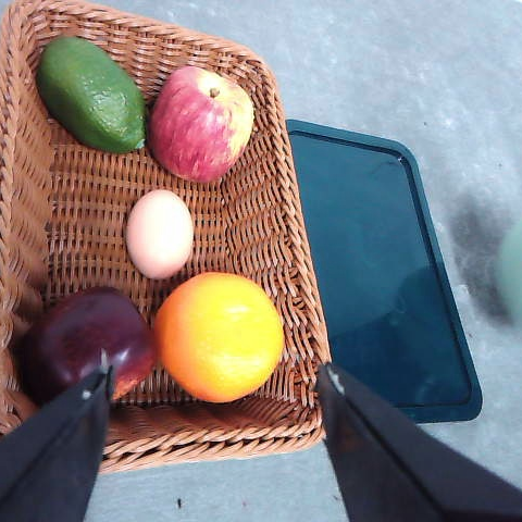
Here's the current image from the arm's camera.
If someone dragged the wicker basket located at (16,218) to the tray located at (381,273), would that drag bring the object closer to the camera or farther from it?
farther

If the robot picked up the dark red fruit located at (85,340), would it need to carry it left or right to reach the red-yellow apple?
right

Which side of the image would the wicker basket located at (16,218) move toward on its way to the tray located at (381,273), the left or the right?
right

